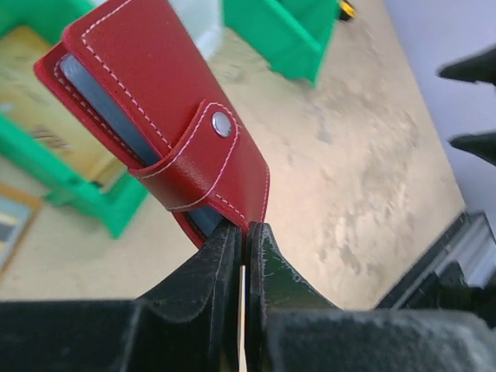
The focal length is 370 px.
Find the depth of the card holder.
Answer: 12.6 cm
The card holder — how long is it?
Answer: 7.6 cm
